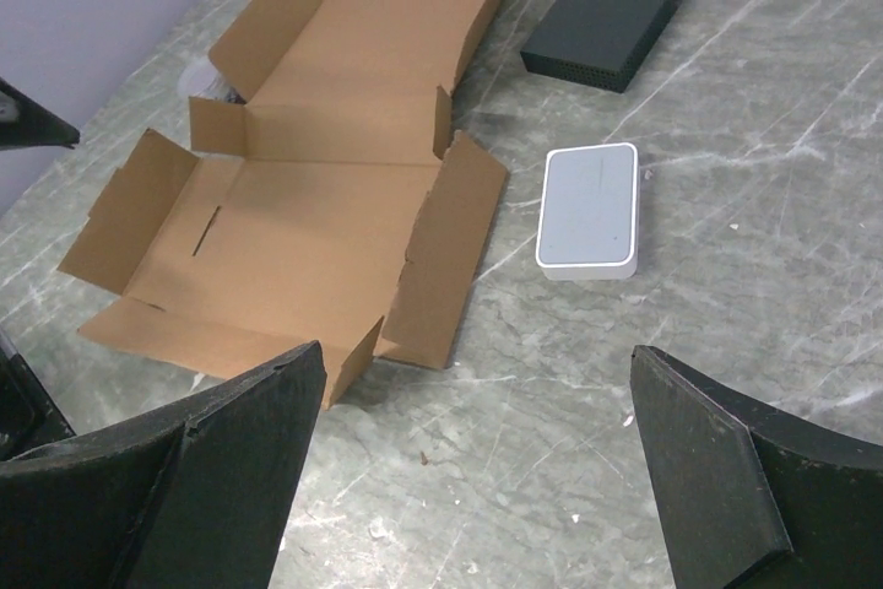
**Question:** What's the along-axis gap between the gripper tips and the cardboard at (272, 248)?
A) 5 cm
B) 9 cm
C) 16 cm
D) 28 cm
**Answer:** D

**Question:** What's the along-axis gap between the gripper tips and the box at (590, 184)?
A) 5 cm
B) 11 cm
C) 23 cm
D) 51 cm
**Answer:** C

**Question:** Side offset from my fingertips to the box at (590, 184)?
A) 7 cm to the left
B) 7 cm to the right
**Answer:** B

